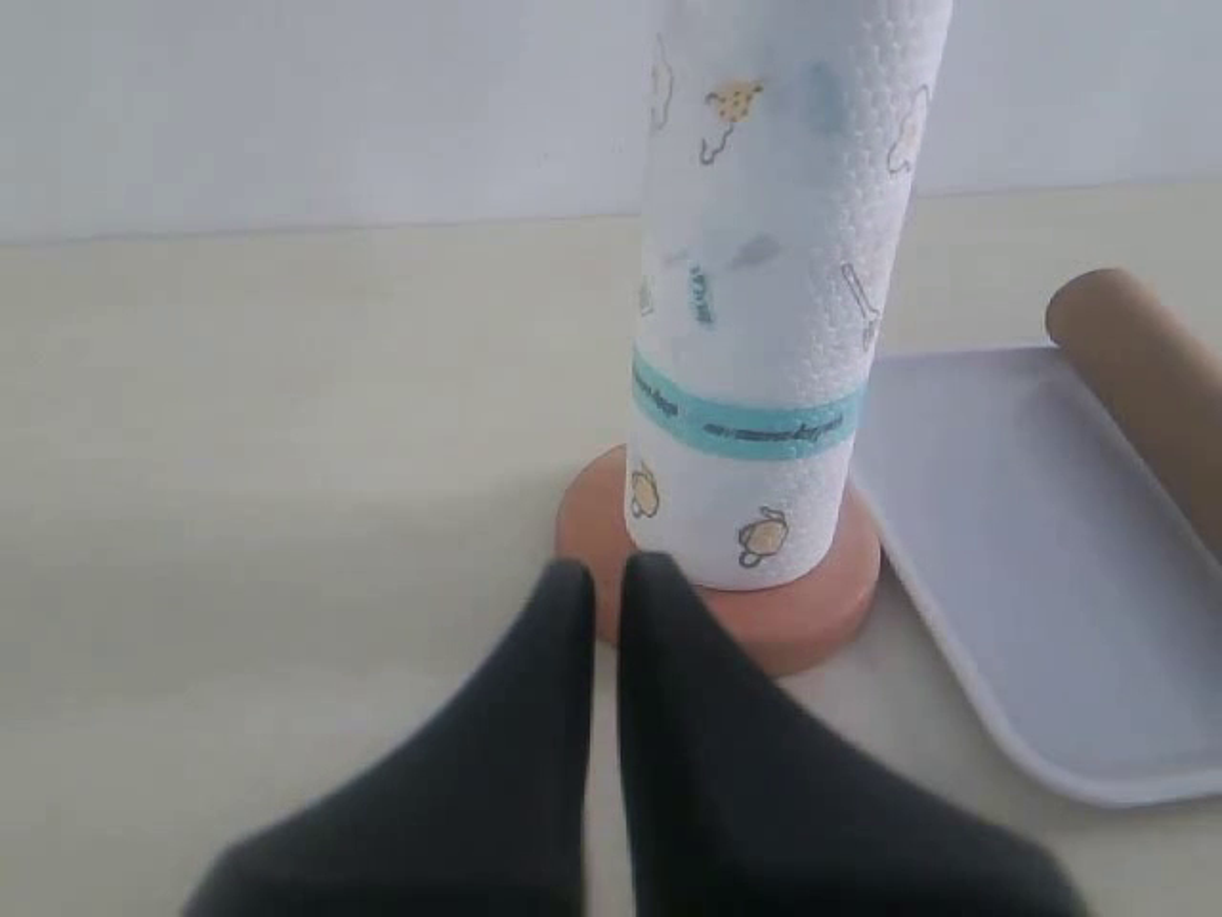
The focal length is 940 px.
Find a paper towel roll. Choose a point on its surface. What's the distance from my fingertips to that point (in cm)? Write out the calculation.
Where the fingertips would meet: at (620, 666), depth ≈ 12.0 cm
Paper towel roll: at (783, 289), depth ≈ 25.8 cm
Forward = object depth - fingertip depth = 25.8 - 12.0 = 13.8 cm
Right of the fingertips ≈ 4.7 cm
Down from the fingertips ≈ -6.7 cm
Straight-line distance = √(forward² + right² + down²) = √(13.8² + 4.7² + (-6.7)²) = 16.0 cm
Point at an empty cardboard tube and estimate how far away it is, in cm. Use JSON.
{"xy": [1156, 373], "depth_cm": 41.2}
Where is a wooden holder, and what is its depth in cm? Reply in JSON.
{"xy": [833, 604], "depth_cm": 35.2}
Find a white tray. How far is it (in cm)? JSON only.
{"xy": [1030, 575], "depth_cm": 38.6}
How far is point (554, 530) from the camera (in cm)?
40.6
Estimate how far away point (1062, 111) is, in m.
0.700
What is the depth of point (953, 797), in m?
0.304
